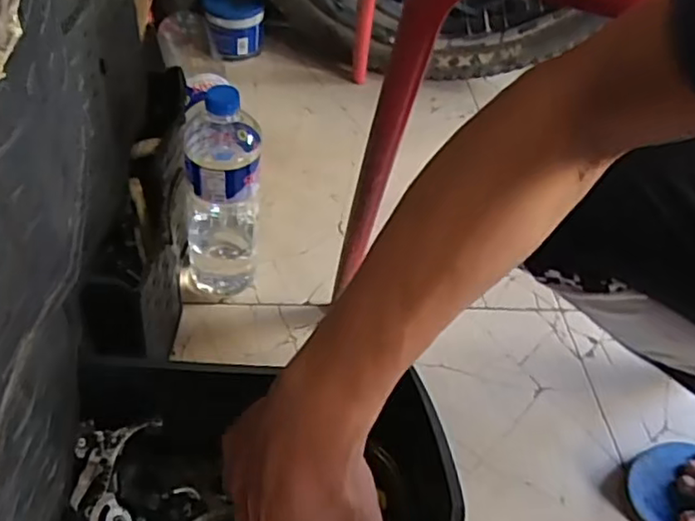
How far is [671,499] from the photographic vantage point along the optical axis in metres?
0.64

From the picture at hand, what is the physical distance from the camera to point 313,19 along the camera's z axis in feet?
3.13

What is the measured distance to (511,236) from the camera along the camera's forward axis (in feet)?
1.19

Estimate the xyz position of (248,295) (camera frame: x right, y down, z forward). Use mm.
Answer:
(-117, 39, 718)

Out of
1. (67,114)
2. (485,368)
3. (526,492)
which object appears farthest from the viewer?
(485,368)

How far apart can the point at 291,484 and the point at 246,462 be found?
37mm

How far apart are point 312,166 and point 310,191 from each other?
0.05 m

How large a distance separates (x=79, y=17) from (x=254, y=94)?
0.62m

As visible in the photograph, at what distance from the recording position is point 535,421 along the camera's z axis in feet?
2.25

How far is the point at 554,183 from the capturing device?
1.190 ft

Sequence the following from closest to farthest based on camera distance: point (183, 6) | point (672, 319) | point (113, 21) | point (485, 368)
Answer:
point (113, 21) < point (672, 319) < point (485, 368) < point (183, 6)

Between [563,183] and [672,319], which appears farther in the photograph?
[672,319]

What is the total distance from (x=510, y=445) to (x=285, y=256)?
0.31 metres

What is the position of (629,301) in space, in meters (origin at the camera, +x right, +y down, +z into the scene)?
(0.204, 0.026, 0.500)

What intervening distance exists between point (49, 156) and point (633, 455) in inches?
25.97

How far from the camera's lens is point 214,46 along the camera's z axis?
0.97 metres

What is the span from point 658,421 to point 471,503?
226 millimetres

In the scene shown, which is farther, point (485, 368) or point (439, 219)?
point (485, 368)

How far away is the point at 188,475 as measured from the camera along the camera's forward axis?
0.56 m

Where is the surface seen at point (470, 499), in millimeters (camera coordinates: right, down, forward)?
(107, 215, 624)

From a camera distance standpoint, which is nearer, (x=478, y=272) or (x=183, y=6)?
(x=478, y=272)

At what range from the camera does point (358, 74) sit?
1.00 m

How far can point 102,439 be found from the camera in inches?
18.43
